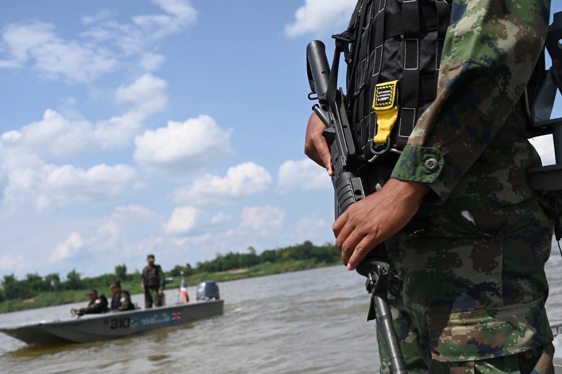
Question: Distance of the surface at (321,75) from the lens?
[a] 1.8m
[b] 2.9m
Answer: [a]

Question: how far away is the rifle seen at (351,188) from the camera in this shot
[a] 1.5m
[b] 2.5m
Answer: [a]

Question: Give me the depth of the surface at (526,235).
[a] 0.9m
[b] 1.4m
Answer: [b]

